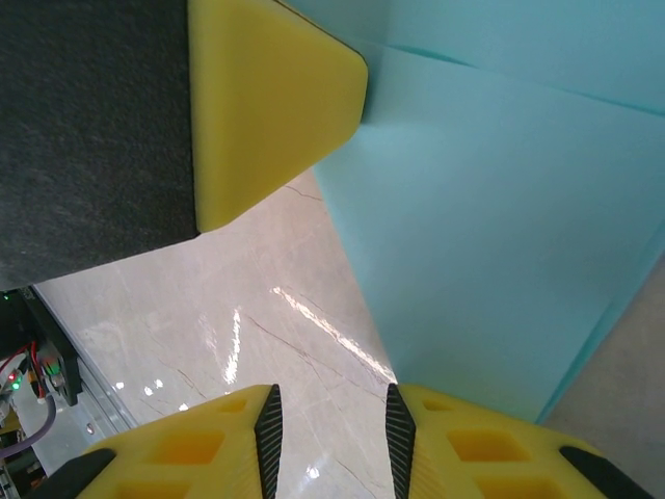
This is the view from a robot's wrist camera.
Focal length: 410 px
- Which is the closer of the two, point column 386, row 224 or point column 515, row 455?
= point column 515, row 455
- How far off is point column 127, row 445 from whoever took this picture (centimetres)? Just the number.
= 6.5
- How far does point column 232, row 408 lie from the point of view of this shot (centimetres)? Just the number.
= 7.9
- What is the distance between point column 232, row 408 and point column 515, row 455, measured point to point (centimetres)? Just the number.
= 5.1
